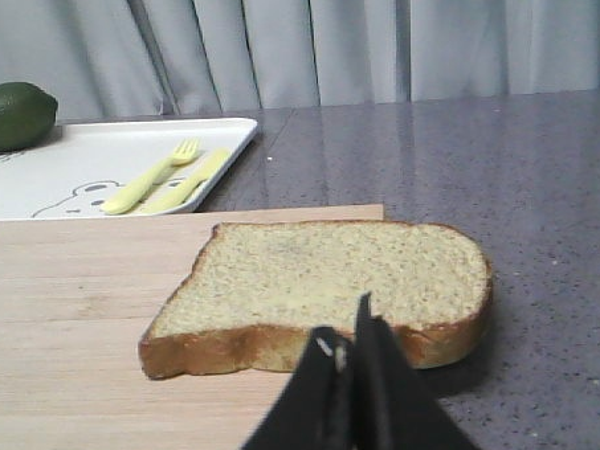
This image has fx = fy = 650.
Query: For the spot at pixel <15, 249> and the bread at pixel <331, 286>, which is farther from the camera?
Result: The more distant is the spot at pixel <15, 249>.
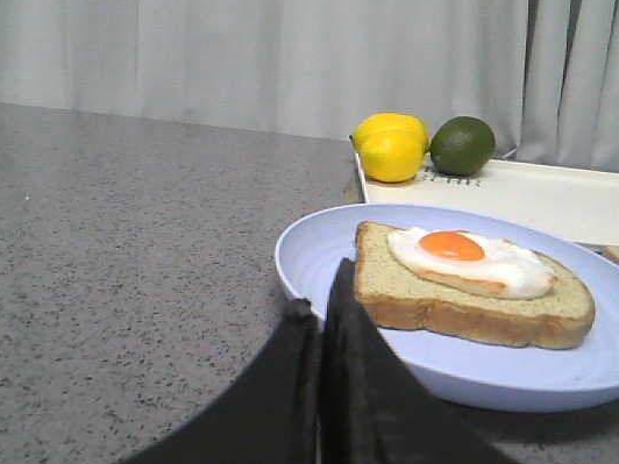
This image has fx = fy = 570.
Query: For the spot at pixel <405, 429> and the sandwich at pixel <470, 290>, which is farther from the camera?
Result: The more distant is the sandwich at pixel <470, 290>.
